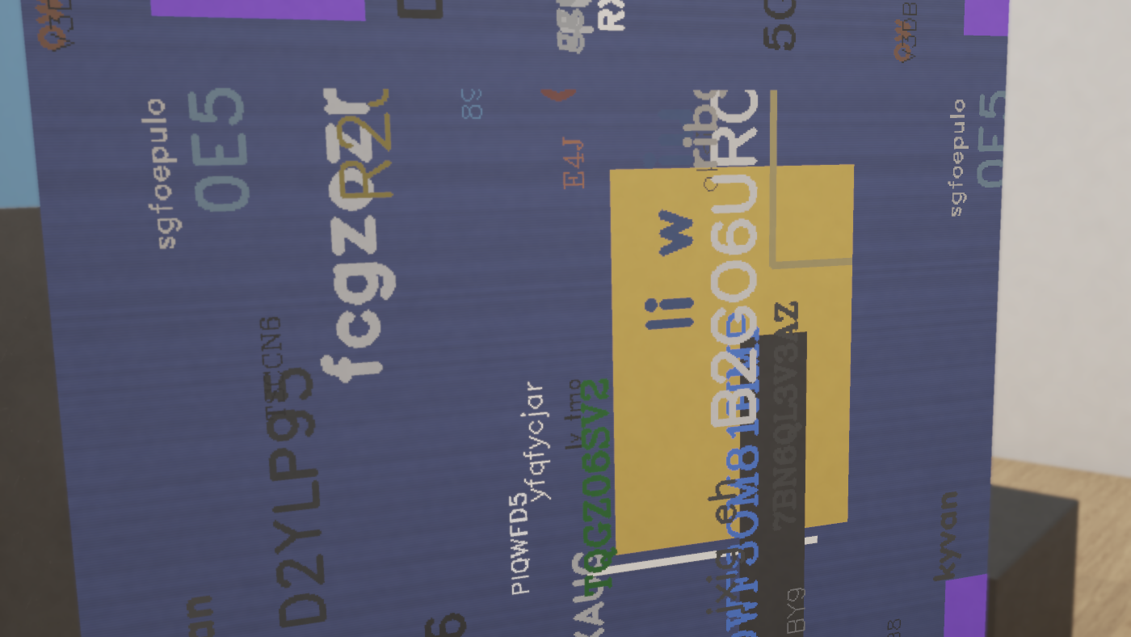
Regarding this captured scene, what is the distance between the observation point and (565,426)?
0.225m

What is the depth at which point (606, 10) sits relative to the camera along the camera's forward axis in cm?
21.5

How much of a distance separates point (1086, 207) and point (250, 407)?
300.2cm

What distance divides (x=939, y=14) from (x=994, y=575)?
1.379m

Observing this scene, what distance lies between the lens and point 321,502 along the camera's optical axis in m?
0.210

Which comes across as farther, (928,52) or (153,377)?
(928,52)

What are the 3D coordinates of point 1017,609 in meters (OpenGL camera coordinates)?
(0.682, -0.439, -1.523)

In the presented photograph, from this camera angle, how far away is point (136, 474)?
19.8 cm

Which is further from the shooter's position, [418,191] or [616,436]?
[616,436]

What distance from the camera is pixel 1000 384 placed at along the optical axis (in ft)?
9.804

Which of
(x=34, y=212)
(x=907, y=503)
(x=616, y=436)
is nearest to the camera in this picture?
(x=616, y=436)

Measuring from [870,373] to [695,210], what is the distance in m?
0.062

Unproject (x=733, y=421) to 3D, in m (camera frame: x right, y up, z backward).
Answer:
(0.039, -0.024, -0.238)

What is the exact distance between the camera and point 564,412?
0.735 ft

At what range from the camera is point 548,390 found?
0.729 ft

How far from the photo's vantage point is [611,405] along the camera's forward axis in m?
0.227

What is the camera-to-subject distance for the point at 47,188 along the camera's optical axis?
18.7 cm

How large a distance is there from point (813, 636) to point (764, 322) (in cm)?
8.1

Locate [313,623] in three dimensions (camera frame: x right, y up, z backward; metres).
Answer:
(-0.053, -0.064, -0.213)

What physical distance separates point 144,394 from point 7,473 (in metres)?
0.442

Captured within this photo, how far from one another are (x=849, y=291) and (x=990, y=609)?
1385mm

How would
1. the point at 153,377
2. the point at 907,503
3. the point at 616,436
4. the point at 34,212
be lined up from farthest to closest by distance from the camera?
the point at 34,212
the point at 907,503
the point at 616,436
the point at 153,377

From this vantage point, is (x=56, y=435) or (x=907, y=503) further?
(x=56, y=435)
